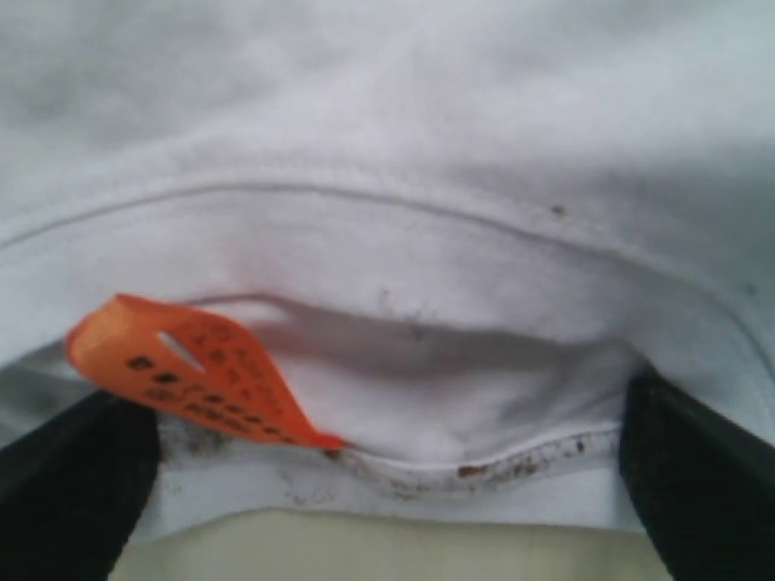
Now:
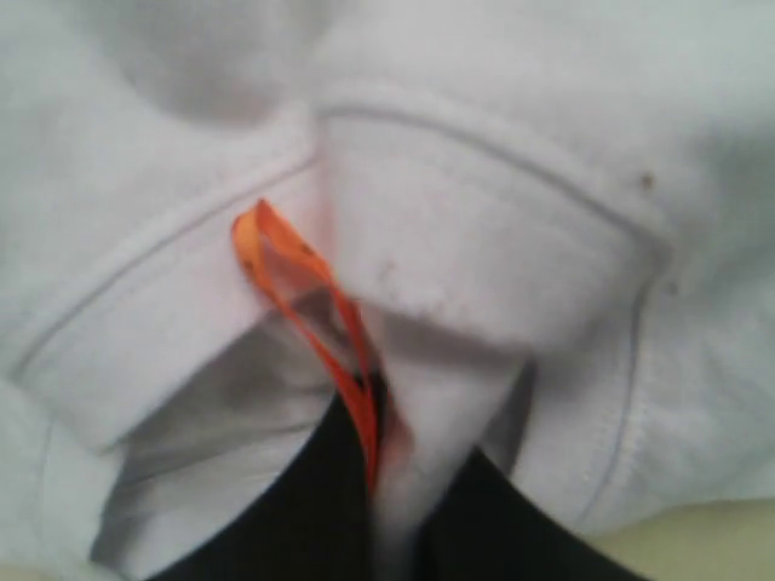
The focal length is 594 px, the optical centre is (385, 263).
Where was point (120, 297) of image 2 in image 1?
out of view
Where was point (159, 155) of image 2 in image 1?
out of view
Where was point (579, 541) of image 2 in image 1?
on the gripper
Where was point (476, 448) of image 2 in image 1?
on the gripper
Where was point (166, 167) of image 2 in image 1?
out of view
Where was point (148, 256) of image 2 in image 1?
out of view
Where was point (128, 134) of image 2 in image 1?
out of view
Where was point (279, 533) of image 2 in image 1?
on the gripper
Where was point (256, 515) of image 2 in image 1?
on the gripper
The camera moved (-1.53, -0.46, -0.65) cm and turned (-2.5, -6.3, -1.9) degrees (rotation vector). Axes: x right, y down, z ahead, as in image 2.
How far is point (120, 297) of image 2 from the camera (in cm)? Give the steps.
In image 1: out of view, so can't triangulate
Depth by eye ≈ 10.2 cm
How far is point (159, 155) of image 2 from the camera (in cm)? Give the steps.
In image 1: out of view, so can't triangulate
Depth by eye ≈ 10.3 cm
